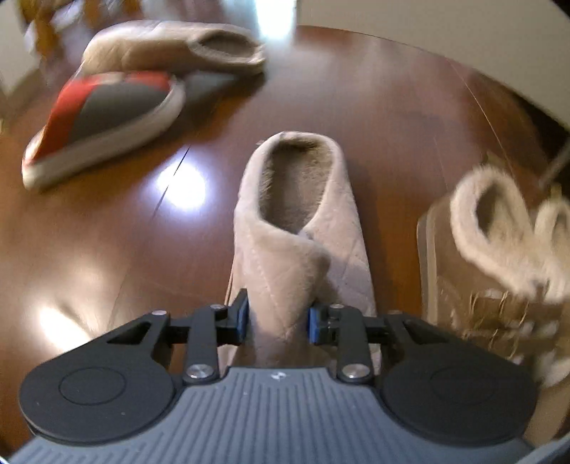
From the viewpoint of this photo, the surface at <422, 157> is 26.7 centimetres away.
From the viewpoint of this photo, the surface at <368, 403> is 4.3 centimetres away.
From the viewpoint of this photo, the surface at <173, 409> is 4.0 centimetres away.
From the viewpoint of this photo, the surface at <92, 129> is 23.5 centimetres away.
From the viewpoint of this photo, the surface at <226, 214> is 23.5 centimetres away.
